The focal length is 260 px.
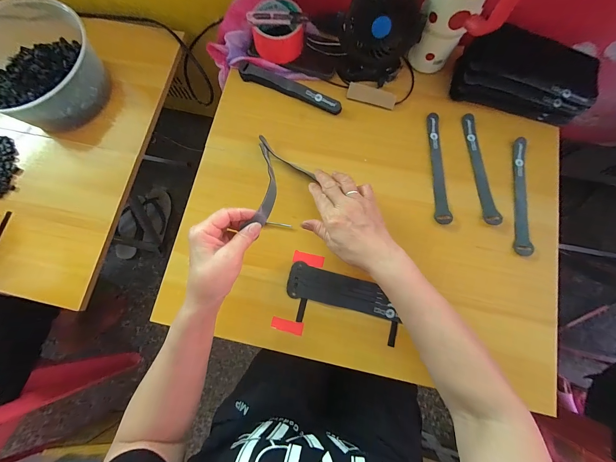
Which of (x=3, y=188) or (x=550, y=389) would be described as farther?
(x=3, y=188)

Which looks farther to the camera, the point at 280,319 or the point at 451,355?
the point at 280,319

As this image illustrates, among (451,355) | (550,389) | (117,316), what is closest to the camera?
(451,355)

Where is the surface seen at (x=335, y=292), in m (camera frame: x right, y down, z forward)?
(0.042, 0.095, 0.408)

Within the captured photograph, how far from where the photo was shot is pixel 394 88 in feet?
1.554

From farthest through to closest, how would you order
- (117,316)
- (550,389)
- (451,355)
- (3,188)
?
(117,316) → (3,188) → (550,389) → (451,355)

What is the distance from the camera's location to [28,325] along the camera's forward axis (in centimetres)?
54.7

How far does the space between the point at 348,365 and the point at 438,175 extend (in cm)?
33.3

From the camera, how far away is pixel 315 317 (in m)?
0.401

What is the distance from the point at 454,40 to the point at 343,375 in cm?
60.2

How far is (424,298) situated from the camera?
1.011 ft

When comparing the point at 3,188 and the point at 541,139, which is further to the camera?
the point at 3,188

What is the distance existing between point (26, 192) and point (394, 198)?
2.324 feet

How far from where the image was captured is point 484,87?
445 millimetres

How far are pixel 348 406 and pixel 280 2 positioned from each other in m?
0.710

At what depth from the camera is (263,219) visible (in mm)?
351

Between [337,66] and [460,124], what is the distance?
0.241 metres

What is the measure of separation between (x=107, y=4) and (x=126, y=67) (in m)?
0.124

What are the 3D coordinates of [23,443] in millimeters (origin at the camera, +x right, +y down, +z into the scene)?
(-951, 712, 884)

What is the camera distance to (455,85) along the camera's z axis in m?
0.455

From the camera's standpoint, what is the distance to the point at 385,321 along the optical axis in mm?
394

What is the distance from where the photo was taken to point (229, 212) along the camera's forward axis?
12.74 inches

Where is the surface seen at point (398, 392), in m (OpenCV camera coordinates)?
(0.154, 0.276, 0.452)
